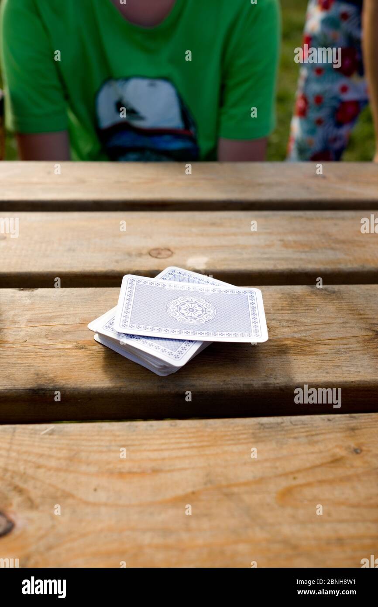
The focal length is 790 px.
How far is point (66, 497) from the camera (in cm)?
39.9
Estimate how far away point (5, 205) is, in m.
0.56
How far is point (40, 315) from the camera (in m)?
0.47
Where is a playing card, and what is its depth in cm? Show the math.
Position in the image: (189, 311)
Opposite edges: (118, 305), (264, 318)
Size in the image = √((264 - 118)² + (318 - 305)²) = 147 px
True size ≈ 8.7 cm
Depth = focal length × true size / size in the image = 790 × 8.7 / 147 = 46.8 cm
